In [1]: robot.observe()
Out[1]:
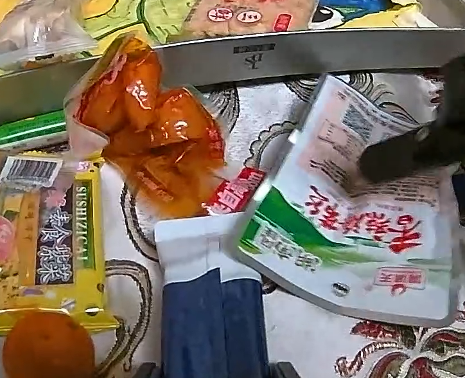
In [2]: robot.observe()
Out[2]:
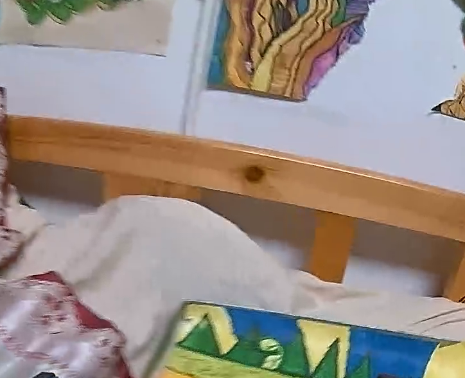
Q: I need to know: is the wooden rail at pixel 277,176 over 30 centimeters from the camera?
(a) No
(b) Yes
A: (b)
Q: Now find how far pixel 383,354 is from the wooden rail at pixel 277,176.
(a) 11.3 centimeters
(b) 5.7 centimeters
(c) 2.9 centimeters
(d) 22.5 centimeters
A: (d)
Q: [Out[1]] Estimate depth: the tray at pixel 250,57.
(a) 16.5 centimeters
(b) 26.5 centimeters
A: (b)
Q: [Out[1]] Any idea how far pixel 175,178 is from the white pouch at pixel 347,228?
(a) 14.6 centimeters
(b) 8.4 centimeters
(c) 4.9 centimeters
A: (b)
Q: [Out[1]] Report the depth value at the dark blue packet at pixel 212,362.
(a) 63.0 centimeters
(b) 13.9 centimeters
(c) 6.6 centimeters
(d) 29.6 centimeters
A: (b)
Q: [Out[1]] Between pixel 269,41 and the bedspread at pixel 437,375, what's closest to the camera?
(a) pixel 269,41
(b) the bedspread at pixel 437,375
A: (b)
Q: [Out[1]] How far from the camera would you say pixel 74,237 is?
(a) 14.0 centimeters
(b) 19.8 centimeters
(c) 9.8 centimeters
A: (b)
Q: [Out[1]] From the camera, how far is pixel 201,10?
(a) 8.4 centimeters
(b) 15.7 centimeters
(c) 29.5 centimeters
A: (c)
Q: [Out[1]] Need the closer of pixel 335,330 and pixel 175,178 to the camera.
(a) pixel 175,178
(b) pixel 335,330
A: (b)
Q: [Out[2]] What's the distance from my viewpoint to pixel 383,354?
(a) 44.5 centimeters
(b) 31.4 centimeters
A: (a)
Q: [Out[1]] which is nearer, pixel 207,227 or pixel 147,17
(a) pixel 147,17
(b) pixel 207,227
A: (b)
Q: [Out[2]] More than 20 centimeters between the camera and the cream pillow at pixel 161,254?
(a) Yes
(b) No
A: (a)
